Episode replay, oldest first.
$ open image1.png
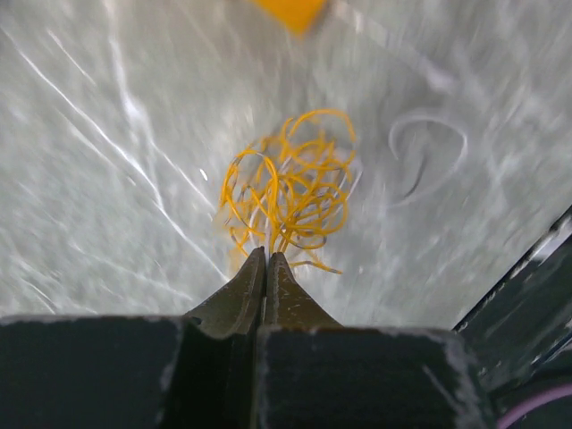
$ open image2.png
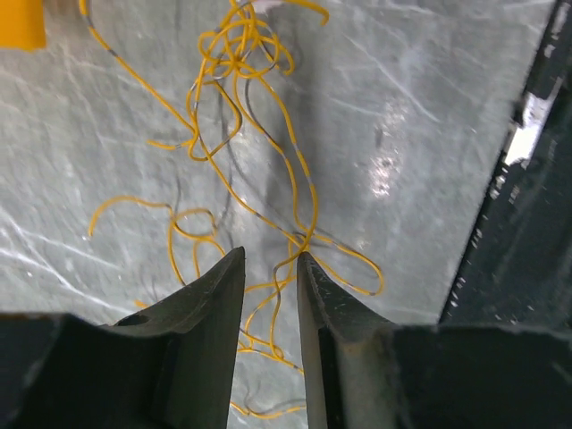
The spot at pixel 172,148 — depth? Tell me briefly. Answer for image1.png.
Estimated at 224 millimetres.
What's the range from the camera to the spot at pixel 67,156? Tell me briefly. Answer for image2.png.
177 millimetres, roughly.
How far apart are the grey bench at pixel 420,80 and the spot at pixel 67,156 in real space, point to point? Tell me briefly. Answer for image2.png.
Around 173 millimetres.
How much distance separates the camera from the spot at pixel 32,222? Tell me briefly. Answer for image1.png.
Estimated at 250 millimetres.
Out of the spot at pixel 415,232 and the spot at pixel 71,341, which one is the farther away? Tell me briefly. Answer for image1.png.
The spot at pixel 415,232 is the more distant one.
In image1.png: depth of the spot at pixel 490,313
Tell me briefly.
That's 240 millimetres.
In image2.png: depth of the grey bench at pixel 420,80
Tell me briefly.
That's 148 millimetres.
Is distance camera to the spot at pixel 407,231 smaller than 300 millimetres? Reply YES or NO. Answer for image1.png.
YES
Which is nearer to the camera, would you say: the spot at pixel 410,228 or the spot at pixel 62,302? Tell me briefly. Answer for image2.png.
The closer one is the spot at pixel 410,228.
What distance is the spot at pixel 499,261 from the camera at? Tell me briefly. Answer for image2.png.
That's 178 millimetres.
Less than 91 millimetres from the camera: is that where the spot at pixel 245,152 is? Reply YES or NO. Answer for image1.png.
NO
